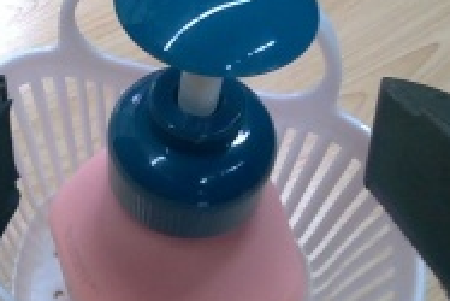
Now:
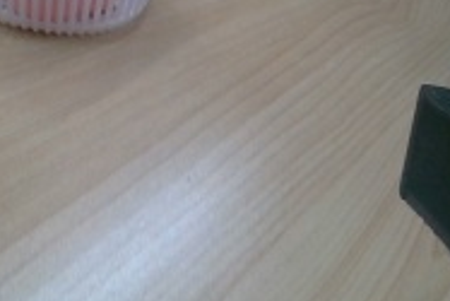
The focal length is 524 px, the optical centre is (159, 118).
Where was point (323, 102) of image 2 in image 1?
out of view
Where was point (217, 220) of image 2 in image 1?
out of view
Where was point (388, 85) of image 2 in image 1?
out of view
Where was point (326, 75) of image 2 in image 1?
out of view
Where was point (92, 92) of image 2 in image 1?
out of view
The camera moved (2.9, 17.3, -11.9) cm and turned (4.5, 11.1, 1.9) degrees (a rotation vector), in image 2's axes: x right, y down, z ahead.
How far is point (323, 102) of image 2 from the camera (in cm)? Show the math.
Match in image 1: out of view, so can't triangulate
Estimated depth ≈ 30.4 cm
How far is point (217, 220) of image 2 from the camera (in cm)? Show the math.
Match in image 1: out of view, so can't triangulate
Estimated depth ≈ 23.7 cm
